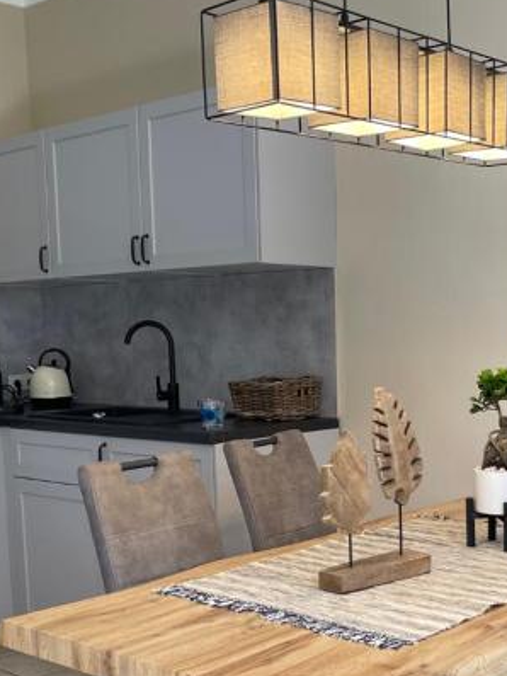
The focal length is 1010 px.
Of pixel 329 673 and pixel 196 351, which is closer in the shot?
pixel 329 673

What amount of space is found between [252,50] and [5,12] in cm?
338

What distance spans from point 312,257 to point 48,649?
6.99 ft

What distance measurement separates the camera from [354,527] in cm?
197

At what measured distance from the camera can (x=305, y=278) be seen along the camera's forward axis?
3803 mm

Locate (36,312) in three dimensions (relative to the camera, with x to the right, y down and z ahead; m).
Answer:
(-1.04, -0.11, 4.98)

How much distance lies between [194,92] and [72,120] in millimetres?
1184

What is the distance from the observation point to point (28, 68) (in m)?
5.01

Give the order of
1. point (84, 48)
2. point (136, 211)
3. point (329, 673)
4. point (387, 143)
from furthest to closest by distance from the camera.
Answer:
point (84, 48), point (136, 211), point (387, 143), point (329, 673)

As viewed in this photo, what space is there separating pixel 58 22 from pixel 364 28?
3106mm

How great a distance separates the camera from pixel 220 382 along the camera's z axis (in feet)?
13.7

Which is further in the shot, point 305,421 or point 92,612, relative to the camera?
point 305,421

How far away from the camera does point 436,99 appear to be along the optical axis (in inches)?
85.0

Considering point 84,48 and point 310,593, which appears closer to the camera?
point 310,593

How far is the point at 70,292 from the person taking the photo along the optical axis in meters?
4.86

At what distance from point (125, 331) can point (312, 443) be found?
1.30 m

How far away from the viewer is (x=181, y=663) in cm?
157

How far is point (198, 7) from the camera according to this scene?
13.6 ft

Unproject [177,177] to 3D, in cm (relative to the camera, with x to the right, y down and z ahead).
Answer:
(-27, -57, 375)

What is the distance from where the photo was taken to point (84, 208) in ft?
13.7

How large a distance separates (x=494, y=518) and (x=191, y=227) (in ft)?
5.87

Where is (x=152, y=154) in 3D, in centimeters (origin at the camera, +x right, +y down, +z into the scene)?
(-37, -67, 386)

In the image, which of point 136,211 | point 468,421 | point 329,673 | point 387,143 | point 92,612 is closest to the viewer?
point 329,673
